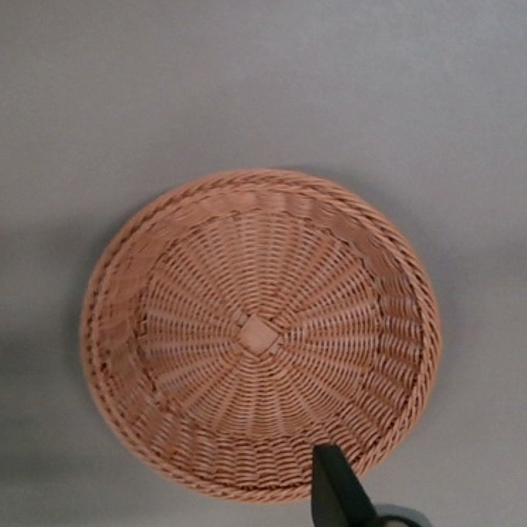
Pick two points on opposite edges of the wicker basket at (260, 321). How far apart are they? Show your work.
Physical span ≈ 28.9 cm
Opposite edges: (97, 402), (421, 266)
Apparent span = √((421 − 97)² + (402 − 266)²) = 351 px
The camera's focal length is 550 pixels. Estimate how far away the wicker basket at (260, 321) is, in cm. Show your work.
Depth = focal length × physical span / apparent span = 550 × 28.9 / 351 = 45.3 cm
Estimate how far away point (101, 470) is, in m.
0.555
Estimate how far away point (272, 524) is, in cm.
56.3
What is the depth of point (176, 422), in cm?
51.0
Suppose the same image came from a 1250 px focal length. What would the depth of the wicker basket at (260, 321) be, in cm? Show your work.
Depth = focal length × physical span / apparent span = 1250 × 28.9 / 351 = 102.9 cm
